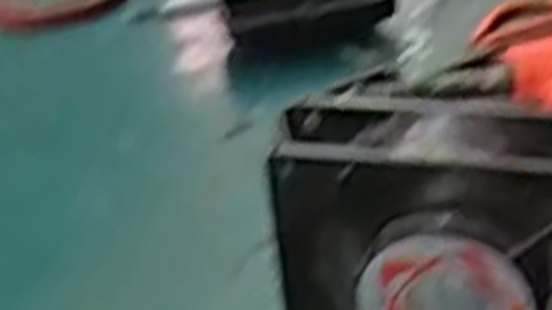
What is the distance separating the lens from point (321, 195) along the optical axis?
1.363ft

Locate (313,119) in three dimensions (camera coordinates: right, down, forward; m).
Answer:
(0.013, -0.013, 0.440)

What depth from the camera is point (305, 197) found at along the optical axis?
417mm

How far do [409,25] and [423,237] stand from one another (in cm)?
37.1

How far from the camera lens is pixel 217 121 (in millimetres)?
702

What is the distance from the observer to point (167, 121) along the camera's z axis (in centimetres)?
68.7

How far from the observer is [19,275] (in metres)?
0.58

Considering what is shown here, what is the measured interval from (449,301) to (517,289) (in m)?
0.03

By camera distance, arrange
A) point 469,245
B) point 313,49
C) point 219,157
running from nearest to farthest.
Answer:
1. point 469,245
2. point 219,157
3. point 313,49

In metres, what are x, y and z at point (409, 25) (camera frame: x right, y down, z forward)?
(0.084, -0.082, 0.763)

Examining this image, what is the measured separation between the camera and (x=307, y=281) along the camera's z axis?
0.44 meters

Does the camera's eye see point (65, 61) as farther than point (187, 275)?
Yes

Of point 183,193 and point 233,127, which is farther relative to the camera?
point 233,127

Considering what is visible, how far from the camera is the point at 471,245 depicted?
0.40 metres

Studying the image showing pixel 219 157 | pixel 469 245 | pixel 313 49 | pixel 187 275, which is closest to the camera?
pixel 469 245

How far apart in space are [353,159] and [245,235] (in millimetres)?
171

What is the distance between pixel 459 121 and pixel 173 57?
0.34m

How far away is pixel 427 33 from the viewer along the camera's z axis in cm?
75.7

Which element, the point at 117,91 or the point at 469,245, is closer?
the point at 469,245

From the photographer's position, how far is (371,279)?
422 mm

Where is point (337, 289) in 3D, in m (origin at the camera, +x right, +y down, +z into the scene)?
(0.022, 0.049, 0.440)

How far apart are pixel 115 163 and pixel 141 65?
88 mm

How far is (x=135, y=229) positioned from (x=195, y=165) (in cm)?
5.8
